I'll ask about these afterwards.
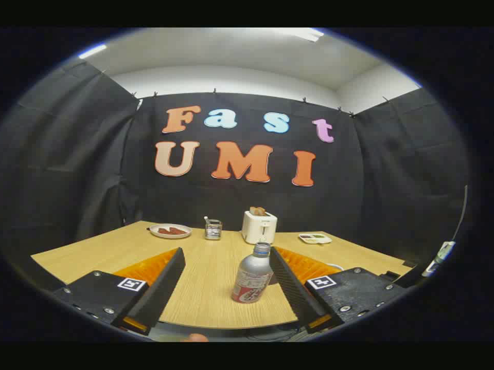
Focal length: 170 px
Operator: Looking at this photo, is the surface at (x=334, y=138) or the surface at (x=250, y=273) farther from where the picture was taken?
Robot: The surface at (x=334, y=138).
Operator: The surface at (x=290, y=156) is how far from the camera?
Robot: 948 mm.
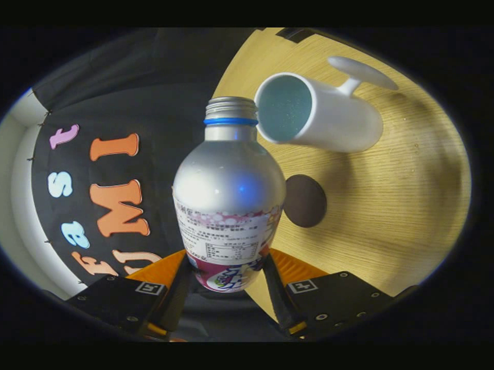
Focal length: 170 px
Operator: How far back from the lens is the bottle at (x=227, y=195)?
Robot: 74 mm.
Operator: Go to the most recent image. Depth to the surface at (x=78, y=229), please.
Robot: 434 mm.
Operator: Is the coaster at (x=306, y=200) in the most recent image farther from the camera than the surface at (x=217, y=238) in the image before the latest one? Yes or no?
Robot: No.
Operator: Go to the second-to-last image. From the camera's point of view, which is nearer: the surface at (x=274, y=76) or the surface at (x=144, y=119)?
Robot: The surface at (x=144, y=119).
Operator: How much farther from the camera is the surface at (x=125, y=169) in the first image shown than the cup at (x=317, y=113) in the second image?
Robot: 762 mm.
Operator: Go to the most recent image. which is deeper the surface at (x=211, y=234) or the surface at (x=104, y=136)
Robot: The surface at (x=104, y=136).
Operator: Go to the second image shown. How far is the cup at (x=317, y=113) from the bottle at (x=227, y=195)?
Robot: 79 mm.
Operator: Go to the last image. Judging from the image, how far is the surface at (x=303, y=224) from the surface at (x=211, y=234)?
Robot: 164 mm.
